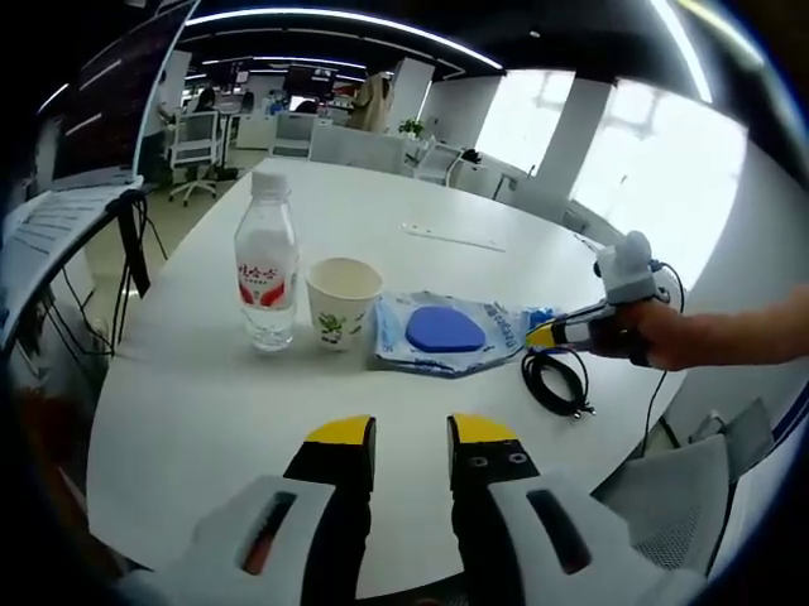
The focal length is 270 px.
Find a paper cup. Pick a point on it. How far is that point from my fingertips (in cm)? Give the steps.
Where the fingertips would meet: pixel (407, 404), depth ≈ 12.4 cm
Paper cup: pixel (344, 287), depth ≈ 27.7 cm
Ahead = object depth - fingertip depth = 27.7 - 12.4 = 15.3 cm
Right of the fingertips ≈ -6.9 cm
Down from the fingertips ≈ -6.6 cm
Total distance = sqrt(ahead^2 + right^2 + down^2) = sqrt(15.3^2 + (-6.9)^2 + (-6.6)^2) = 18.0 cm
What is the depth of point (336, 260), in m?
0.270
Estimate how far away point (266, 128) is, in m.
3.774
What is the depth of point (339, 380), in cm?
25.1
